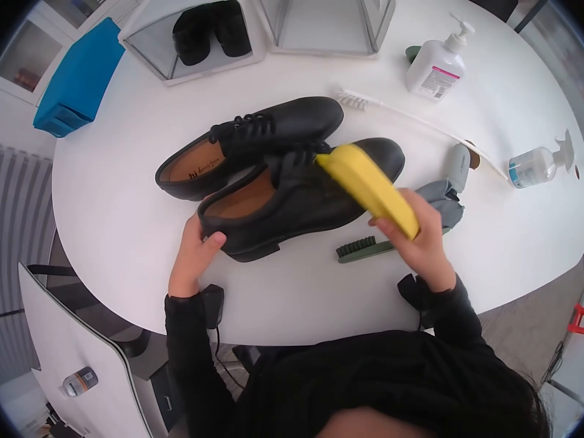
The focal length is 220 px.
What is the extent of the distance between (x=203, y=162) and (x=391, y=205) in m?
0.272

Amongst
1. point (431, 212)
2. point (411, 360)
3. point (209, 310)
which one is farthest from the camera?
point (209, 310)

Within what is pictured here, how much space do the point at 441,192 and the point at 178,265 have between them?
42.4cm

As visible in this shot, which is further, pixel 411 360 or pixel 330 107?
pixel 330 107

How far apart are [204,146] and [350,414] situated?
1.285ft

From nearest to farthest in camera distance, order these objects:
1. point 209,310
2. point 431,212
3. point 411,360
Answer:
point 411,360, point 431,212, point 209,310

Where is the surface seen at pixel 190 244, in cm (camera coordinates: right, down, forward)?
(-13.1, 3.1, 26.8)

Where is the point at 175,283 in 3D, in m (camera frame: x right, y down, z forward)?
(-0.165, 0.088, 0.275)

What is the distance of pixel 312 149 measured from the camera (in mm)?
251

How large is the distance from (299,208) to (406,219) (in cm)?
12.5

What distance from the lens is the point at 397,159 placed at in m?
0.284

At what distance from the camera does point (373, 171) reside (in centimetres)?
19.9

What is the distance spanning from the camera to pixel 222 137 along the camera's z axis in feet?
0.809

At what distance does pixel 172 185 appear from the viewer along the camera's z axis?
268 millimetres

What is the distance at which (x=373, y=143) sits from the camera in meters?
0.292

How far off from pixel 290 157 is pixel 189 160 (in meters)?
0.178

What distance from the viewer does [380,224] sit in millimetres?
241

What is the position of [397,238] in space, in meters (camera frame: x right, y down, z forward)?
(0.119, 0.022, 0.233)

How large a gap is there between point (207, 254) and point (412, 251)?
24.6 cm

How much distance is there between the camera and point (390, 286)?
299 millimetres

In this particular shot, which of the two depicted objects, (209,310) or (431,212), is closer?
(431,212)

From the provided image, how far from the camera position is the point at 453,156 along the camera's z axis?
1.060ft
